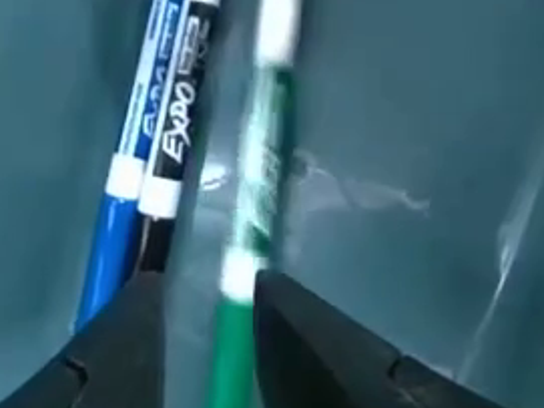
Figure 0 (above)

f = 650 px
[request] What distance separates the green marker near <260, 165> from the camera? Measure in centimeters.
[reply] The green marker near <260, 165> is at a depth of 17.6 centimeters.
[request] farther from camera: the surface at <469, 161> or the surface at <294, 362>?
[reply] Of the surface at <469, 161> and the surface at <294, 362>, the more distant from the viewpoint is the surface at <469, 161>.
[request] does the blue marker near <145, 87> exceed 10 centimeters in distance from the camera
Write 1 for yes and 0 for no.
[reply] 1
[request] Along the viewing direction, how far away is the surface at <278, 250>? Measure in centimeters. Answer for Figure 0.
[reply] The estimated depth of the surface at <278, 250> from the camera is 18.0 centimeters.
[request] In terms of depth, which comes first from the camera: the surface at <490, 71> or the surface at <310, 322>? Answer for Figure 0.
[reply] Between the surface at <490, 71> and the surface at <310, 322>, the lens is nearest to the surface at <310, 322>.
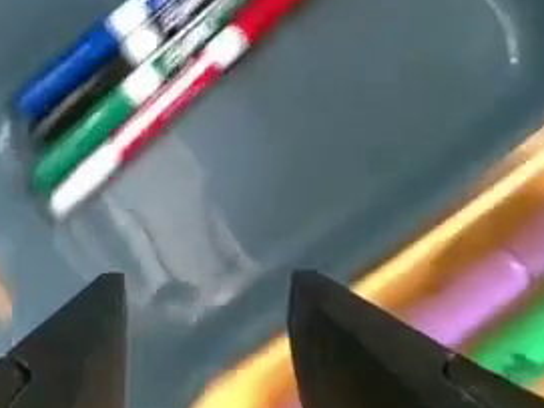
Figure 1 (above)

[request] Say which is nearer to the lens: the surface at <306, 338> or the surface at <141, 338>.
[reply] Between the surface at <141, 338> and the surface at <306, 338>, the nearer to the camera turns out to be the surface at <306, 338>.
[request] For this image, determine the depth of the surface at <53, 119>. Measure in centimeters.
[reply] Relative to the camera, the surface at <53, 119> sits at a depth of 23.1 centimeters.
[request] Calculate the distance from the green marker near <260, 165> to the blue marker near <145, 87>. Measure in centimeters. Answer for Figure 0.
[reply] The actual distance between the green marker near <260, 165> and the blue marker near <145, 87> is close to 3.8 centimeters.
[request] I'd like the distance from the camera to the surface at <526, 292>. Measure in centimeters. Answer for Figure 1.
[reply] The camera is separated from the surface at <526, 292> by 21.5 centimeters.
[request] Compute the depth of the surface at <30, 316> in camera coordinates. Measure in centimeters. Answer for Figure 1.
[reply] The z-distance from the camera to the surface at <30, 316> is 22.6 centimeters.
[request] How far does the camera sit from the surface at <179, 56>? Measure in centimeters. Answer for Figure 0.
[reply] Measured from the camera, the surface at <179, 56> is 17.6 centimeters away.
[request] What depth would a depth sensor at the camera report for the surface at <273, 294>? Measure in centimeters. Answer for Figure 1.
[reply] The depth of the surface at <273, 294> is 22.4 centimeters.
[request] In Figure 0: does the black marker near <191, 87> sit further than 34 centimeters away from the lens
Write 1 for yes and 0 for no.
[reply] 0
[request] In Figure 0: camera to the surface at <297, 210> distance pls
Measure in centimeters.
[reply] The depth at the surface at <297, 210> is 17.8 centimeters.
